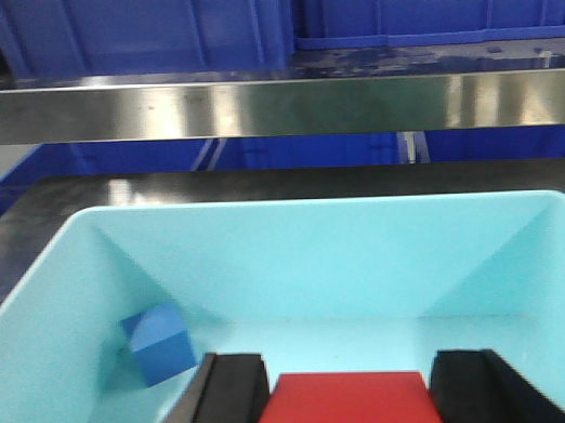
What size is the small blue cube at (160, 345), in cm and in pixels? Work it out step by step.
True span ≈ 4.7 cm
Endpoints: (147, 311), (173, 376)
Apparent span = √((173 − 147)² + (376 − 311)²) = 70 px
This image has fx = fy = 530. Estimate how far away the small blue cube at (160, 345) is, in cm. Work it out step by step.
Distance = focal length × true span ÷ apparent span = 530 × 4.7 ÷ 70 = 35.6 cm
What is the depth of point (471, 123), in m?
0.563
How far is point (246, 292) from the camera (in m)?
0.386
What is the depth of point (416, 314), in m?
0.397
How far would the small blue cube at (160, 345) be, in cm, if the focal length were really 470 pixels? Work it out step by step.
Distance = focal length × true span ÷ apparent span = 470 × 4.7 ÷ 70 = 31.6 cm
